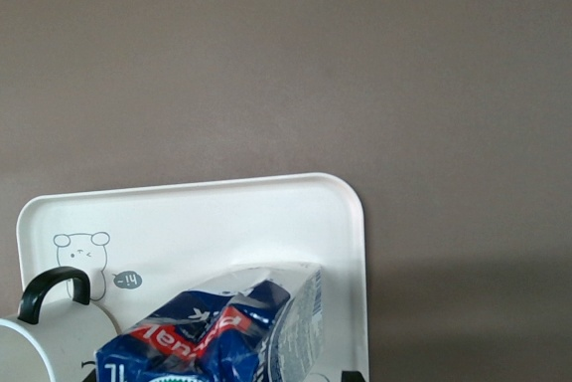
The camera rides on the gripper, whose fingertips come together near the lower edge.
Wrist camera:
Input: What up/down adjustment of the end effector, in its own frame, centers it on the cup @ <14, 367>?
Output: You'd move 67 millimetres down.
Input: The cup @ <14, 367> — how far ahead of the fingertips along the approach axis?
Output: About 156 millimetres.
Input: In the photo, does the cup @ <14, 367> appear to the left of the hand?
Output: Yes.
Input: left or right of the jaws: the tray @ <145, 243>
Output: Left for the tray @ <145, 243>.
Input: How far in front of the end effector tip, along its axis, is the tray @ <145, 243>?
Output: 175 millimetres more.
